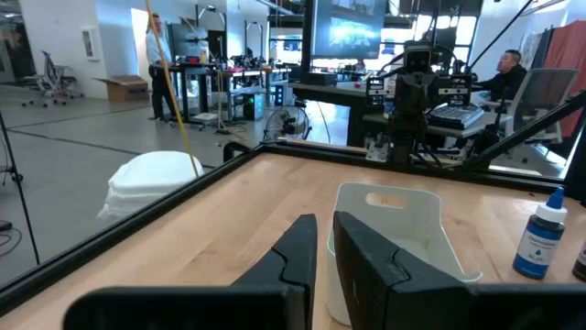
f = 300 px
Compute the lateral displacement of the blue-tipped bottle from the center of the fingertips.

right: 29.0 centimetres

Relative to the claw's center line in the wrist camera, how far up or down is the blue-tipped bottle?

down: 13.6 centimetres

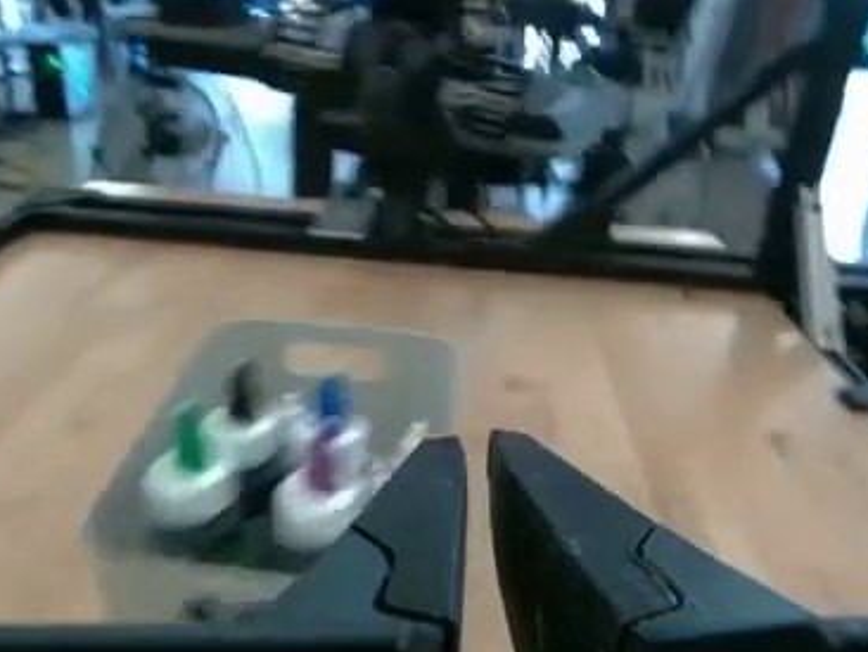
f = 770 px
Compute the lateral displacement of the pale grey rectangular tray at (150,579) from the center of the fingertips.

left: 9.3 centimetres

Relative to the claw's center line in the wrist camera, how far up or down is the pale grey rectangular tray?

down: 11.4 centimetres

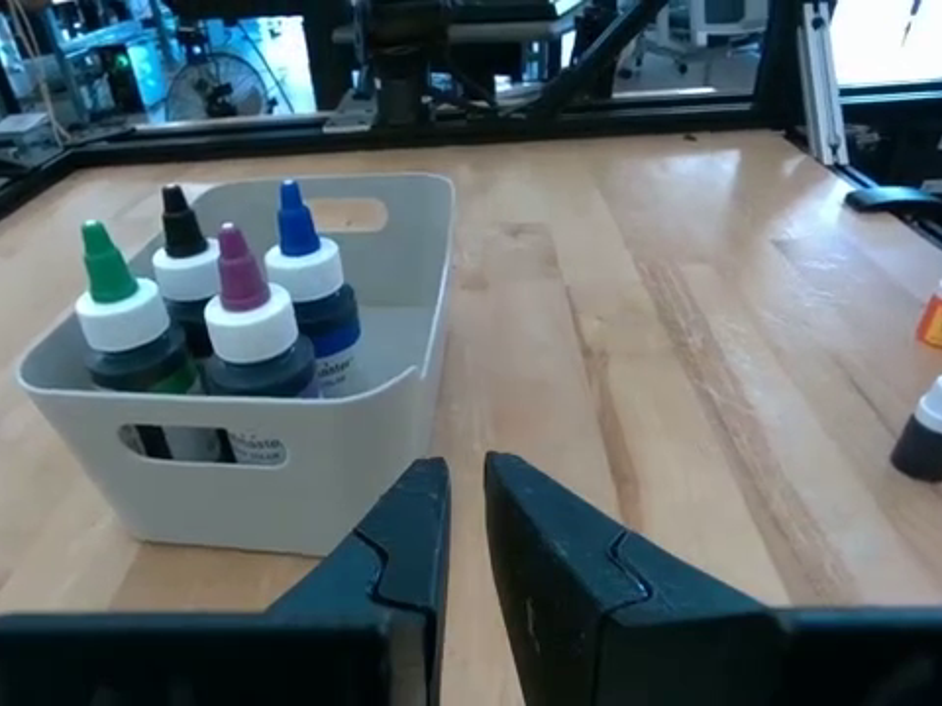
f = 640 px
Compute the lateral displacement of the blue-tipped bottle at (303,261) from the center of the fingertips.

left: 4.6 centimetres

Relative to the claw's center line in the wrist camera, how far up or down is the blue-tipped bottle at (303,261)?

up: 1.1 centimetres

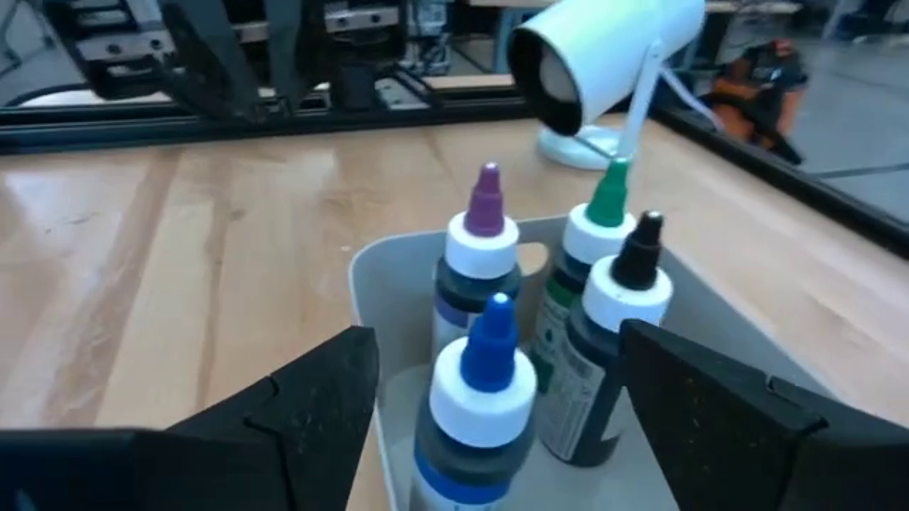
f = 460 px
Compute the lateral displacement of the large white cylinder-shaped lamp from the center of the fingertips.

right: 9.9 centimetres

Relative to the claw's center line in the wrist camera, how far up or down is the blue-capped bottle at (475,430)?

down: 2.7 centimetres

